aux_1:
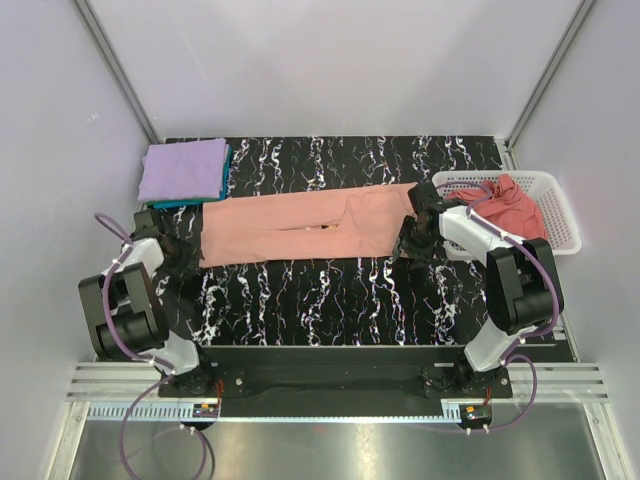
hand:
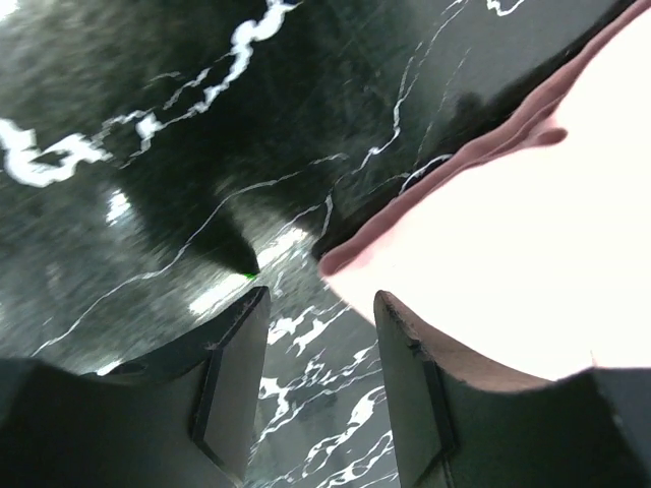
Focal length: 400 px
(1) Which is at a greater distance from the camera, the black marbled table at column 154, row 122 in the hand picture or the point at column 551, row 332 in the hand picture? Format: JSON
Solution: {"estimate": "point at column 551, row 332 in the hand picture"}
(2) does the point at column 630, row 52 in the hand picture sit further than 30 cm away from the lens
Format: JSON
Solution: {"estimate": false}
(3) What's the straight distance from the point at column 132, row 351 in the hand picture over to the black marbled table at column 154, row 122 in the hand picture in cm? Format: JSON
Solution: {"estimate_cm": 9.2}
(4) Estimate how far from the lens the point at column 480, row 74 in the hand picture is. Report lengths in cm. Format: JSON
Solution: {"estimate_cm": 14.0}
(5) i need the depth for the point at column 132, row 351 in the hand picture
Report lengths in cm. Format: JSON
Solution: {"estimate_cm": 15.5}
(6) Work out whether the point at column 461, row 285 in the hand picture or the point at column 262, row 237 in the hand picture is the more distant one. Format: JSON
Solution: {"estimate": "point at column 461, row 285 in the hand picture"}
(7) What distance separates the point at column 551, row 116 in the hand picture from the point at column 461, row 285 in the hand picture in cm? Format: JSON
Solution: {"estimate_cm": 8.7}
